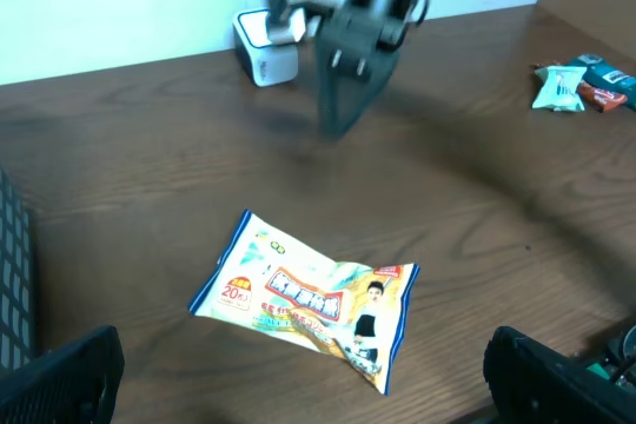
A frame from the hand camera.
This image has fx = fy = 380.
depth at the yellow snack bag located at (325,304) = 41.4 centimetres
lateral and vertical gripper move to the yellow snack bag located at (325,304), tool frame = 2.6 centimetres right, then 20.0 centimetres down
